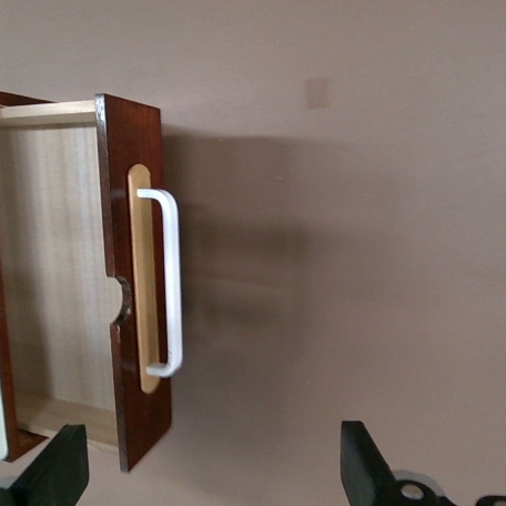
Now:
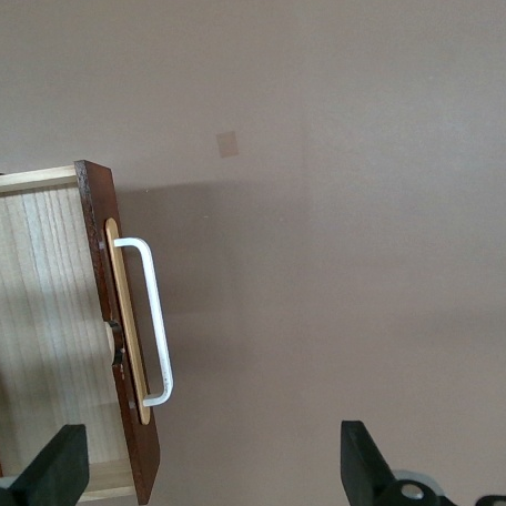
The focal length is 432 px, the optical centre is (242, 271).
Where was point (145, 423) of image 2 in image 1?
[147, 392]
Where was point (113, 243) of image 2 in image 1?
[136, 193]
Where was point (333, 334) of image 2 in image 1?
[407, 351]
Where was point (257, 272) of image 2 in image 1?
[327, 255]
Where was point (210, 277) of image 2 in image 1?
[272, 250]
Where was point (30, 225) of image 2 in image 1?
[78, 161]
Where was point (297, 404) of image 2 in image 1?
[347, 418]
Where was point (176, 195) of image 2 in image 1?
[251, 149]
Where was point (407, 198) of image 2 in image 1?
out of view
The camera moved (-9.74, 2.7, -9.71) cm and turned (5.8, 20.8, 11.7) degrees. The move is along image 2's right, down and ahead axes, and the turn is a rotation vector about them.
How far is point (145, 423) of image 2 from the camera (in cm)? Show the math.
In image 1: (147, 392)
Lens distortion: small
Corrected for the turn = (147, 392) rotated by (-5.8, -20.8, -11.7) degrees = (-8, 503)
Parallax in x = -8 − 145 = -153 px
Pixels from centre = -8 − 242 = -250 px
Depth = (focal length × move right − pixels from centre × move ahead) ÷ parallax = (432 × (-9.74) − (-250) × (-9.71)) ÷ (-153) = (-4207.68 − 2427.5) ÷ (-153) = -6635.18 ÷ (-153) = 43.4 cm
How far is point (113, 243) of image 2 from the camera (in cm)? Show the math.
In image 1: (136, 193)
Lens distortion: small
Corrected for the turn = (136, 193) rotated by (-5.8, -20.8, -11.7) degrees = (-65, 272)
Parallax in x = -65 − 113 = -178 px
Pixels from centre = -65 − 242 = -307 px
Depth = (focal length × move right − pixels from centre × move ahead) ÷ parallax = (432 × (-9.74) − (-307) × (-9.71)) ÷ (-178) = (-4207.68 − 2980.97) ÷ (-178) = -7188.65 ÷ (-178) = 40.4 cm
